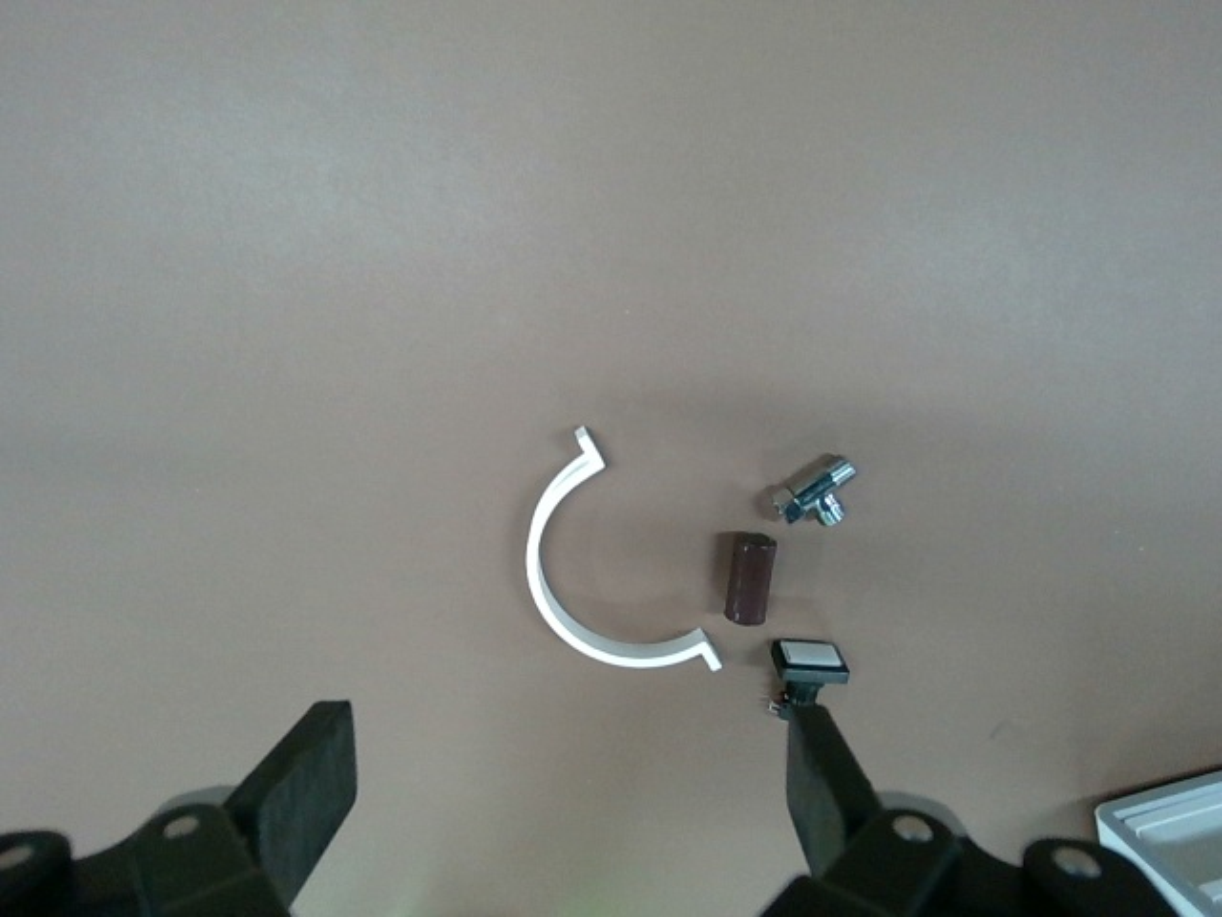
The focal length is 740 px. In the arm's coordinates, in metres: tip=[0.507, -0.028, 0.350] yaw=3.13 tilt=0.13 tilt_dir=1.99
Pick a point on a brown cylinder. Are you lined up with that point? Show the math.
Brown cylinder: at (753, 558)
Where the gripper would land: (574, 457)
Error right in the picture: about 0.122 m
Error up in the picture: about -0.074 m
Picture right, in the arm's axes = (cos(yaw), sin(yaw)) = (cos(3.13), sin(3.13)) = (-1.000, 0.012)
Picture up, in the arm's axes = (-sin(yaw), cos(yaw)) = (-0.012, -1.000)
Move = error right * picture right + error up * picture up = 0.122 * (-1.000, 0.012) + (-0.074) * (-0.012, -1.000) = (-0.121, 0.075) m
Goal = tip + move = (0.507, -0.028) + (-0.121, 0.075) = (0.386, 0.047) m
Length of the move = sqrt((-0.121)^2 + 0.075^2) = 0.142 m
Lined up (within 0.02 m)? 0.142 >= 0.02, so no
